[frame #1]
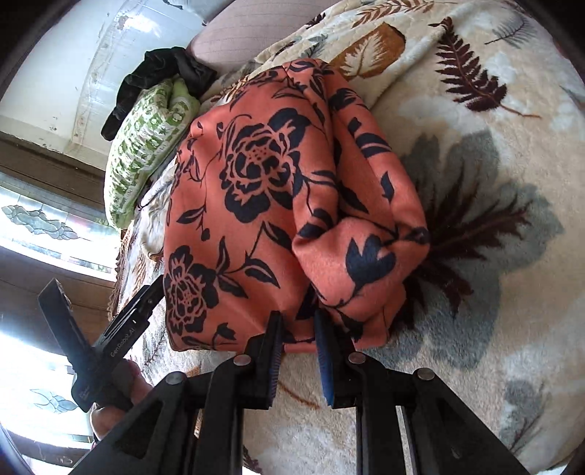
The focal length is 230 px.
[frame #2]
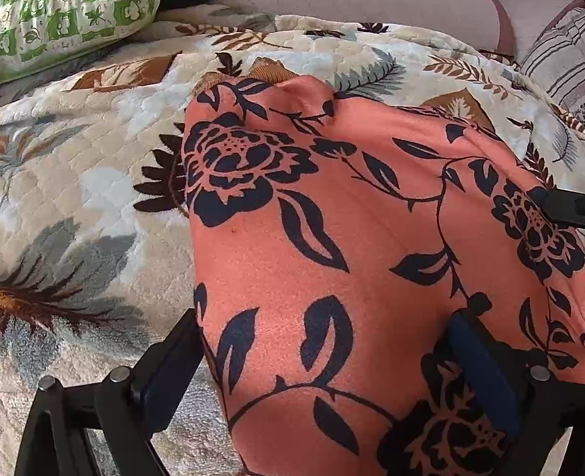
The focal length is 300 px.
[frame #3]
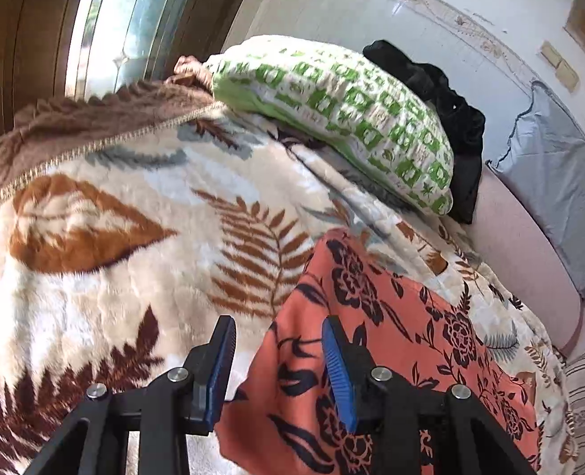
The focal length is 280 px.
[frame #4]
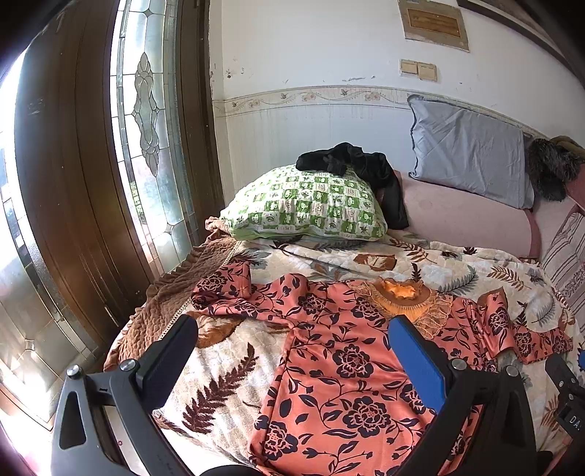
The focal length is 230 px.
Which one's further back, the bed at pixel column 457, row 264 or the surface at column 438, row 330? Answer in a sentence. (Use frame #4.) Between the surface at column 438, row 330 and the bed at pixel column 457, row 264, the one that lies farther from the camera is the bed at pixel column 457, row 264.
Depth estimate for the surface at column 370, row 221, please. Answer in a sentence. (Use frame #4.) Along the camera's viewing axis, the surface at column 370, row 221 is 0.64 meters out.
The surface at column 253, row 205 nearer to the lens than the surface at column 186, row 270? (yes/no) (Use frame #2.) yes
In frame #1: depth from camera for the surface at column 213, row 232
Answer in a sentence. Looking through the camera, the surface at column 213, row 232 is about 0.15 meters away.
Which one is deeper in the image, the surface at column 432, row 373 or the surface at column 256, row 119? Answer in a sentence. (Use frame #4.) Of the surface at column 256, row 119 and the surface at column 432, row 373, the one sitting further away is the surface at column 256, row 119.
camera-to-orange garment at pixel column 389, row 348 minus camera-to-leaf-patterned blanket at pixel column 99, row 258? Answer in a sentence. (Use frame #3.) The additional distance from the camera to the orange garment at pixel column 389, row 348, beyond the leaf-patterned blanket at pixel column 99, row 258, is 0.04 meters.
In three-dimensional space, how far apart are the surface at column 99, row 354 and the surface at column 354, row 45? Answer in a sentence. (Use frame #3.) A string stretched from the surface at column 99, row 354 to the surface at column 354, row 45 would measure 1.00 meters.
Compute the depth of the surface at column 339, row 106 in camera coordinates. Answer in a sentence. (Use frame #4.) The surface at column 339, row 106 lies at roughly 0.85 meters from the camera.
